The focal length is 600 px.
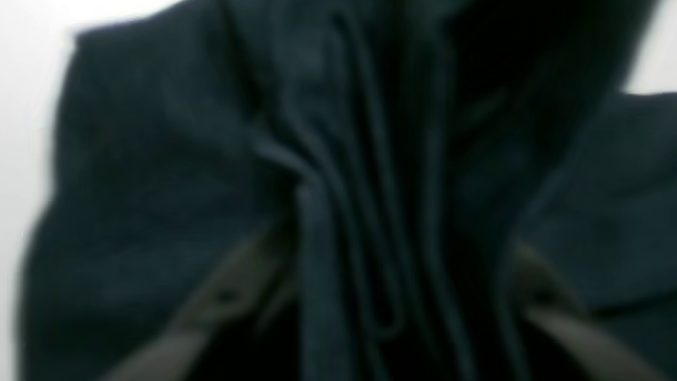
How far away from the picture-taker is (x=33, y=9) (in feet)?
0.601

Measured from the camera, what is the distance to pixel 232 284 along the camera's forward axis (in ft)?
0.316

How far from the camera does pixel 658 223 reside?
190 millimetres

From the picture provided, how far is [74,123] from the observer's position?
17.3 centimetres

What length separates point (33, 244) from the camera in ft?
0.559

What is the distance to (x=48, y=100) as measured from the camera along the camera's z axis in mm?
178

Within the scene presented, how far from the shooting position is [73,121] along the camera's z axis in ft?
0.567

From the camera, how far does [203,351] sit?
0.080 metres

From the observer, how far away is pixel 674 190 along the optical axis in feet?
0.632
